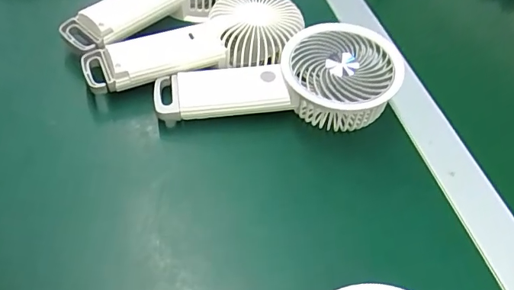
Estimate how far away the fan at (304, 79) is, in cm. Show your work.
Edge pixels: (157, 79), (400, 87)
Physical span ≈ 19.0 cm
Span in pixels = √((400 − 157)² + (87 − 79)²) = 243 px
Focal length ≈ 440 px
Distance = focal length × physical span / span in pixels = 440 × 19.0 / 243 = 34.4 cm
